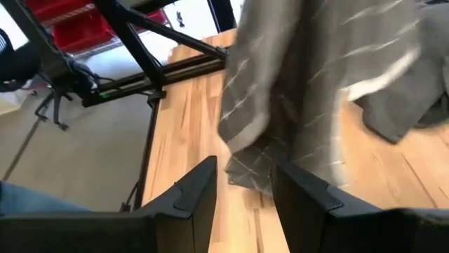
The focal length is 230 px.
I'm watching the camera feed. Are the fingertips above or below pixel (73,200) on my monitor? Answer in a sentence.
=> The fingertips appear above pixel (73,200) in the photo.
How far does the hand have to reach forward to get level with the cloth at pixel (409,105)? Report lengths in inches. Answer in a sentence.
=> In the pointing direction, the distance still to close between the jaws and the cloth at pixel (409,105) is 11.6 in.
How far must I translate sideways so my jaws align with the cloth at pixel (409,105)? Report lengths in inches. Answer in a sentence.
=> The lateral move that lines the hand up with the cloth at pixel (409,105) is 12.6 in right.
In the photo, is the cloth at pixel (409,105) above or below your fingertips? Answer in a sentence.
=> In the photo, the cloth at pixel (409,105) is above the fingertips.
